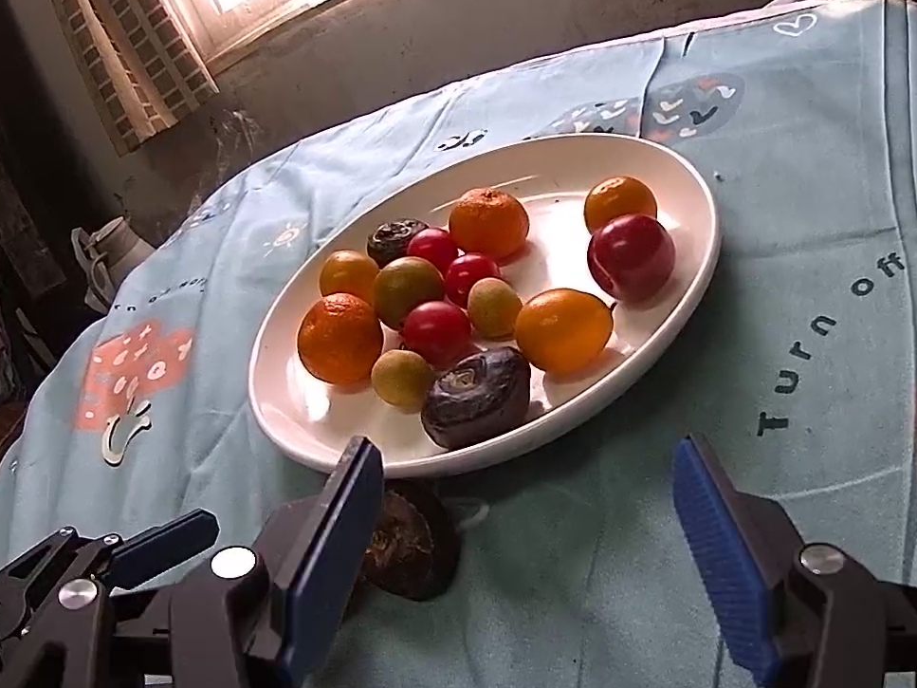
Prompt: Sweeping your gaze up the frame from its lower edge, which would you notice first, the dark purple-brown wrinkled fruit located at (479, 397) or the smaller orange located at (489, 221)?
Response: The dark purple-brown wrinkled fruit

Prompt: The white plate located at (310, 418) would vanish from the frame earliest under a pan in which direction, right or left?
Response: Right

